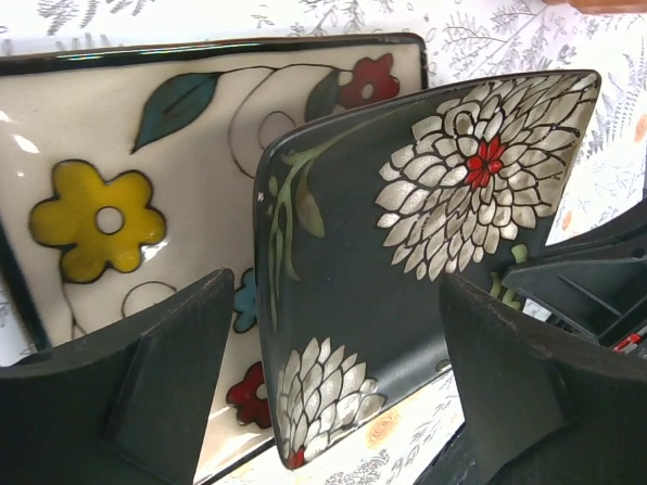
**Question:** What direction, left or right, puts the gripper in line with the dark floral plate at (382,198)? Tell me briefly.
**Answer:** Right for the dark floral plate at (382,198).

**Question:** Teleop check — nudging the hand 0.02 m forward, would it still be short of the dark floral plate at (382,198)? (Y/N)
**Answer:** Y

